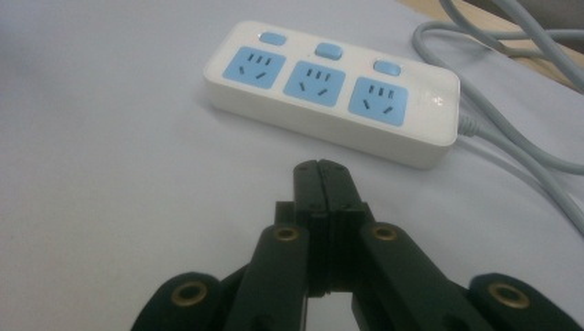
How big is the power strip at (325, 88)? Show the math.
Physical size ≈ 16.4 cm
Edge pixels: (214, 56), (457, 126)
Apparent size = sqrt((457 - 214)^2 + (126 - 56)^2) = 253 px
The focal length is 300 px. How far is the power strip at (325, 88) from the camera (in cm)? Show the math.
Distance from the camera = focal length * physical size / apparent size = 300 * 16.4 / 253 = 19.4 cm
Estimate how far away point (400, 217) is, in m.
0.183
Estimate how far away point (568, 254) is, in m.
0.176
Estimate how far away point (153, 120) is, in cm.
21.2
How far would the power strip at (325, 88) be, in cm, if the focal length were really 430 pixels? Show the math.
Distance from the camera = focal length * physical size / apparent size = 430 * 16.4 / 253 = 27.9 cm
